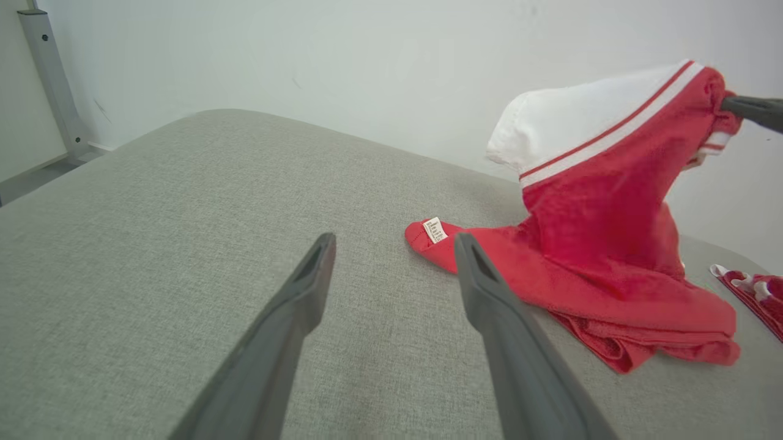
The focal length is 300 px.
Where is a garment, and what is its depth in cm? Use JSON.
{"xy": [596, 141], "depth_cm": 23.1}
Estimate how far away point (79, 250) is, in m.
0.192
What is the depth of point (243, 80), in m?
0.580
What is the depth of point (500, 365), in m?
0.067
